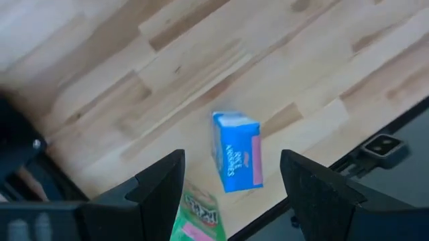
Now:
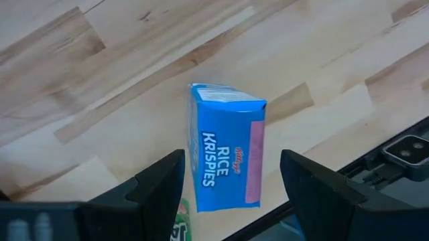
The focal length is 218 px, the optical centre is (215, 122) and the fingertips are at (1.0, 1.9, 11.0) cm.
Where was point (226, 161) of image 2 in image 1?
[240, 160]
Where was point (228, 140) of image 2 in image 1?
[239, 148]
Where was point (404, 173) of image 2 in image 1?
[377, 163]
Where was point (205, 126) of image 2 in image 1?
[226, 141]
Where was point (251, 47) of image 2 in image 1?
[251, 82]
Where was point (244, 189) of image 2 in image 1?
[252, 176]
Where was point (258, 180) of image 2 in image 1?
[260, 170]
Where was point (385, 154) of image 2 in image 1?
[365, 151]
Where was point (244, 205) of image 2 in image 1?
[253, 186]
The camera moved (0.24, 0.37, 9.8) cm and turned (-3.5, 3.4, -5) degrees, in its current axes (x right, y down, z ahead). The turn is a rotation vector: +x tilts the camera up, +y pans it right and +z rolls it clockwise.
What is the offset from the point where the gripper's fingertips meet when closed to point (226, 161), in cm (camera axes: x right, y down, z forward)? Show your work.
Match in image 1: (240, 160)
Lens distortion: small
Corrected for the turn = (240, 160) rotated by (3.5, -3.4, 5) degrees = (224, 148)
Shift in y = 148 - 161 = -13 px
Pixels from centre = 148 - 122 = 26 px
Depth = (focal length × move down - pixels from centre × move ahead) / shift = (218 × 0.37 - 26 × 9.8) / (-13) = (80.66 - 254.8) / (-13) = -174.14 / (-13) = 13.4 cm
Right of the camera = (x - centre x) × depth / focal length = (226 - 215) × 13.4 / 218 = 0.7 cm
Down from the camera = (y - centre y) × depth / focal length = (161 - 122) × 13.4 / 218 = 2.4 cm
From the fingertips = (right, down, depth) - fingertips = (0.7, 2.4, 13.4) - (1.0, 1.9, 11.0) = (-0.3, 0.5, 2.4) cm
Would closing now pinch that exact spot? no
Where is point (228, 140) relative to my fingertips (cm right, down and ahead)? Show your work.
Match in image 1: (239, 148)
Lens distortion: small
Corrected for the turn = (239, 148) rotated by (3.5, -3.4, 5) degrees = (224, 136)
Shift in x = 224 - 228 = -4 px, too small to triangulate
Depth ≈ 12.5 cm
Right of the camera = (x - centre x) × depth / focal length = (228 - 215) × 12.5 / 218 = 0.7 cm
Down from the camera = (y - centre y) × depth / focal length = (140 - 122) × 12.5 / 218 = 1.0 cm
From the fingertips = (right, down, depth) - fingertips = (0.7, 1.0, 12.5) - (1.0, 1.9, 11.0) = (-0.3, -0.9, 1.5) cm
Would closing now pinch that exact spot? no
